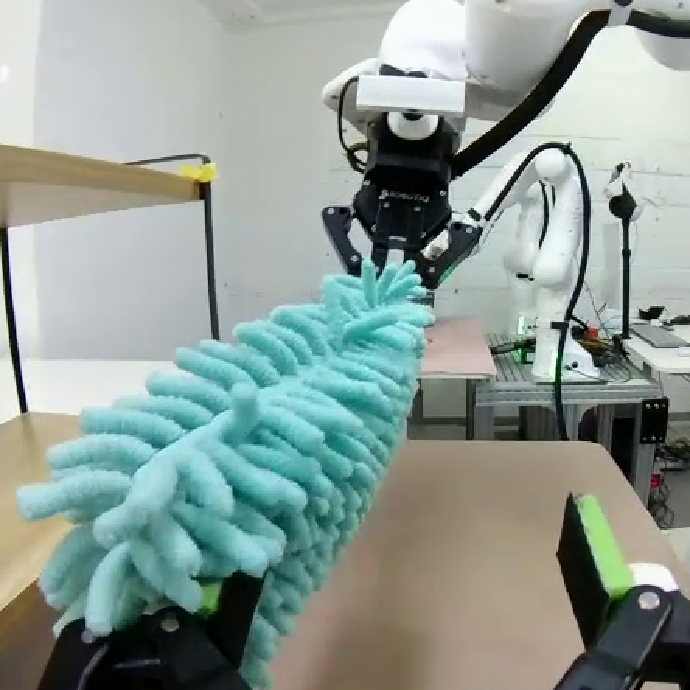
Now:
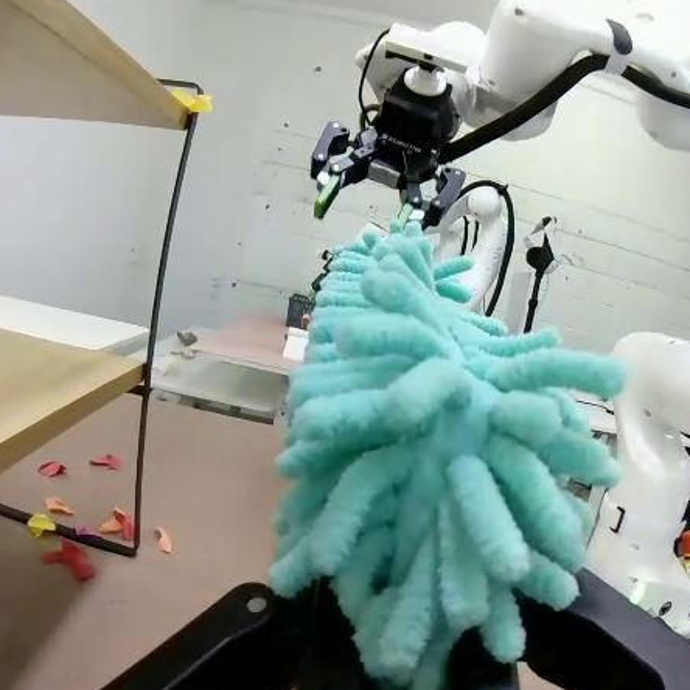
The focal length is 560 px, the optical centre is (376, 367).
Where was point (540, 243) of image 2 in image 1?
[619, 191]
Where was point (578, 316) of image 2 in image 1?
[676, 254]
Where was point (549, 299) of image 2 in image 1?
[642, 244]
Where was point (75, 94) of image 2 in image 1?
[85, 201]
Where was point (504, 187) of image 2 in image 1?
[567, 145]
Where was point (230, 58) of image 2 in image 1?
[272, 79]
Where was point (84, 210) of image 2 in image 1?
[168, 258]
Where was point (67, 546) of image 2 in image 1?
hidden
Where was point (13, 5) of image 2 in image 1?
out of view
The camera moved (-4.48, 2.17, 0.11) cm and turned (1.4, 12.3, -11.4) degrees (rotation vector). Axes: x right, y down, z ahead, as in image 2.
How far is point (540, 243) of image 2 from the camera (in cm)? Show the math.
Match in image 1: (619, 191)
Lens distortion: too large to triangulate
Depth ≈ 208.8 cm
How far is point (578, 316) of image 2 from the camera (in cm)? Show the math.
Match in image 1: (676, 254)
Lens distortion: too large to triangulate
Depth ≈ 331.4 cm
